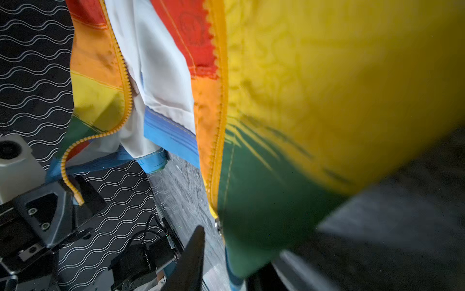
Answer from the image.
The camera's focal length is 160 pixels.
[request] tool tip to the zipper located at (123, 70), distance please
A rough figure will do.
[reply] around 18 cm
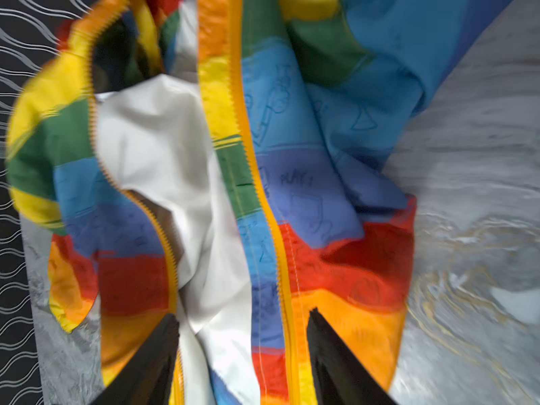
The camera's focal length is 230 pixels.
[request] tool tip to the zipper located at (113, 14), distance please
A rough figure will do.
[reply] around 24 cm
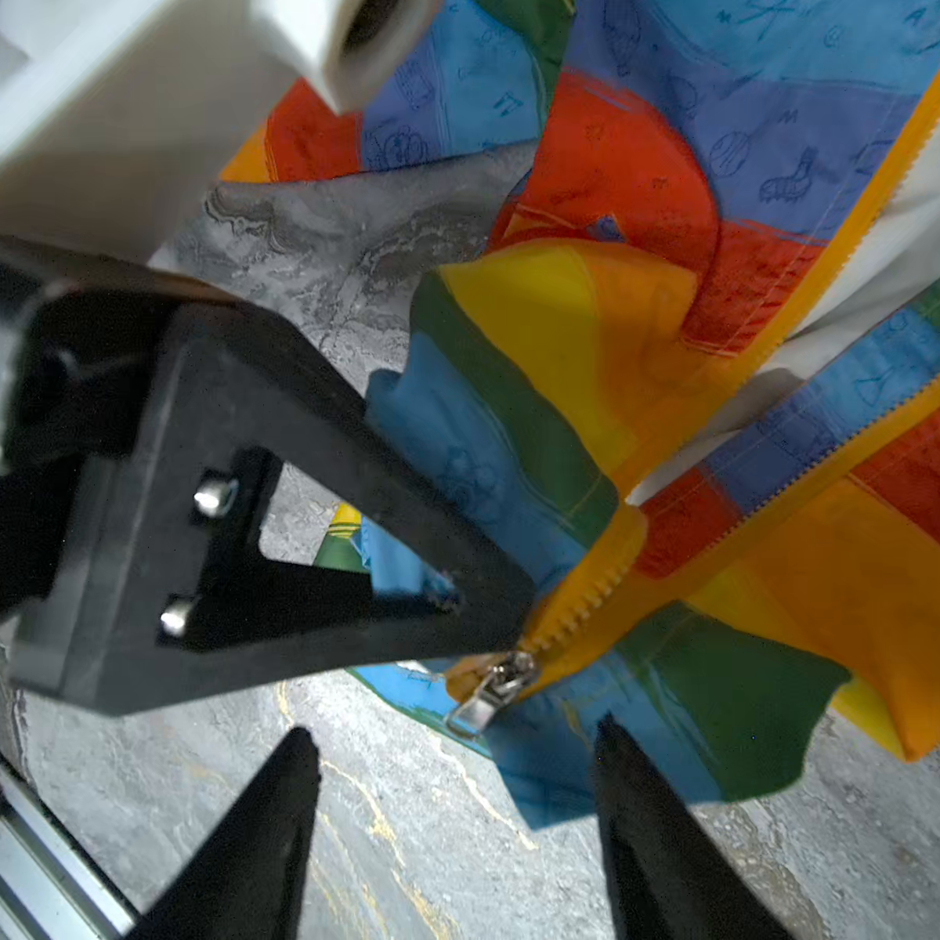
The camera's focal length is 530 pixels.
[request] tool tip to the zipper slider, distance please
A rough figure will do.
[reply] around 3 cm
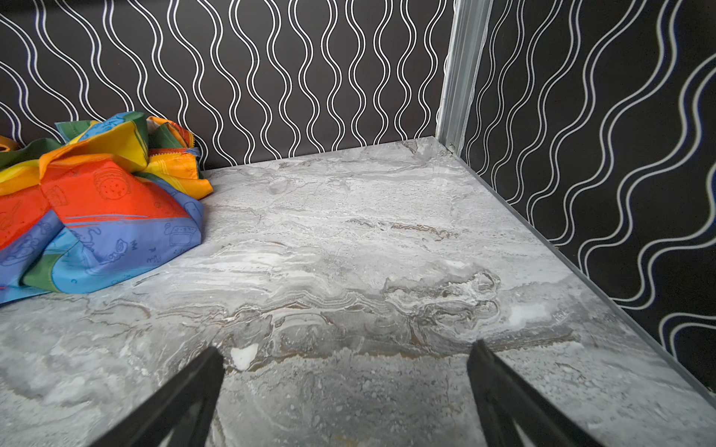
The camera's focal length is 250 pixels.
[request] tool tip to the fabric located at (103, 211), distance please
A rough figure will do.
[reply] around 27 cm
